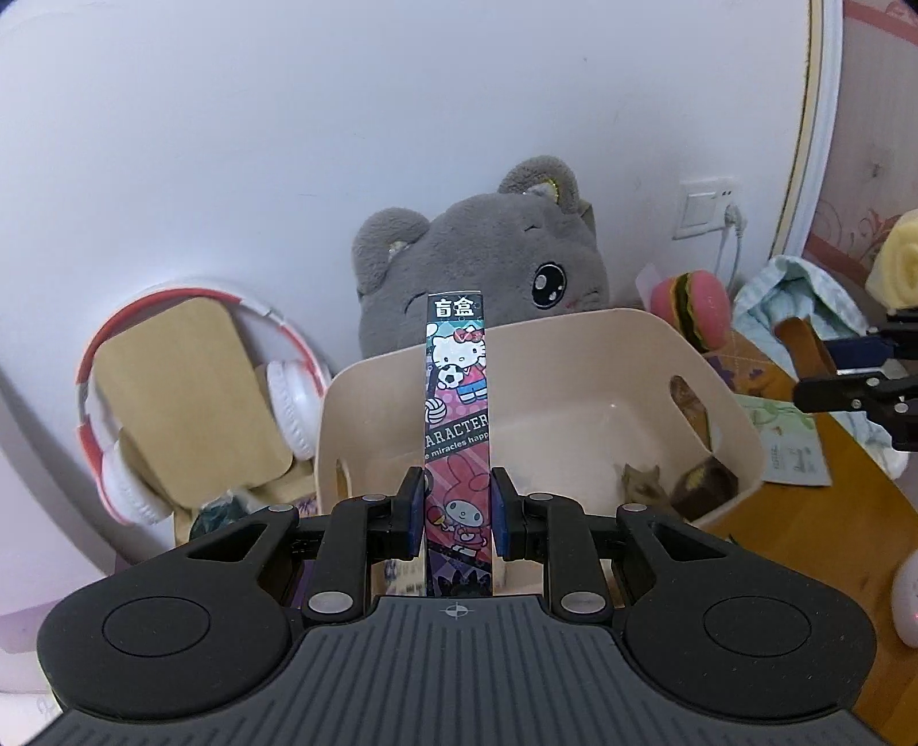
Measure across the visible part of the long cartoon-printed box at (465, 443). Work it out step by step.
True span ≈ 2.0 cm
Edge pixels: (425, 445), (488, 443)
Span in pixels = √((488 - 425)² + (445 - 443)²) = 63 px
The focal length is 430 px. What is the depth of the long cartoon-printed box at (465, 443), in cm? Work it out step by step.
Depth = focal length × true span / span in pixels = 430 × 2.0 / 63 = 13.7 cm
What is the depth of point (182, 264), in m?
0.255
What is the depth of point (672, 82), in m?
0.356
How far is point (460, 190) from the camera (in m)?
0.341
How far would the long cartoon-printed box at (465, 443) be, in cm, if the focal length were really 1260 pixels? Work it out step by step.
Depth = focal length × true span / span in pixels = 1260 × 2.0 / 63 = 40.0 cm
